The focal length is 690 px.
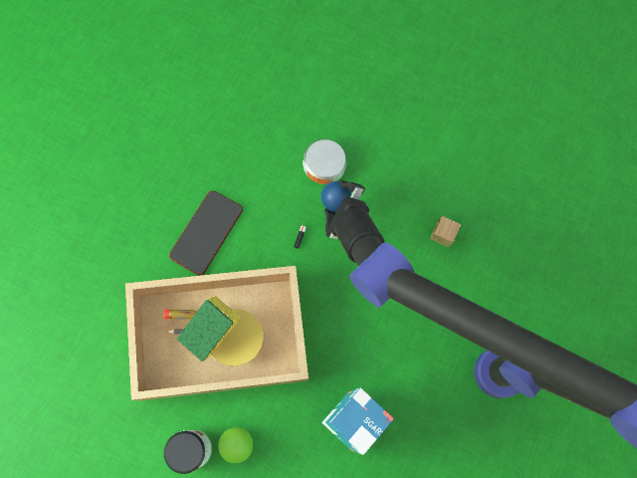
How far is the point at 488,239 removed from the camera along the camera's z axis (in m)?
1.35

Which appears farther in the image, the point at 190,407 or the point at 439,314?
the point at 190,407

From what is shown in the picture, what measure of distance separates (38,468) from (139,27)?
2.854 ft

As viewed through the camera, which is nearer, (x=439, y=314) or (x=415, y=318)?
(x=439, y=314)

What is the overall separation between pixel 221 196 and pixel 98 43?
418 millimetres

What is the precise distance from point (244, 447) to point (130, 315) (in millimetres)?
299

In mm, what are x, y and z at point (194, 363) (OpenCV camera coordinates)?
(-225, 227, 1254)

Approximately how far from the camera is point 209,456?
1199 mm

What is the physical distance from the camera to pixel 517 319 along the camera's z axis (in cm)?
131.3

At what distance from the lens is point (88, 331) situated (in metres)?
1.26

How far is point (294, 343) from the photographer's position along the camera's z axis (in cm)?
127.4

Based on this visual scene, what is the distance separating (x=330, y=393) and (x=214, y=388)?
8.56 inches

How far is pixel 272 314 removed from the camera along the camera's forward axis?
1285 mm

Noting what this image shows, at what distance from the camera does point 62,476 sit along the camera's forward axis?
1195 mm

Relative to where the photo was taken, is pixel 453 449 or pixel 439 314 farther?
pixel 453 449

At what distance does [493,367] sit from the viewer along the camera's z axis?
1228mm

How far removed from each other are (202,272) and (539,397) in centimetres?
66.8

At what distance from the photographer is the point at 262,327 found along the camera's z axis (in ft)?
4.19

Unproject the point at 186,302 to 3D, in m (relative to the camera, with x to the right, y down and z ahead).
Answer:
(-0.244, 0.117, 1.281)

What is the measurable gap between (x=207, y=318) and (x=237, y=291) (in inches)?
5.13

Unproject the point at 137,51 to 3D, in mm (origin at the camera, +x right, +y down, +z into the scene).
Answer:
(-368, -382, 1408)
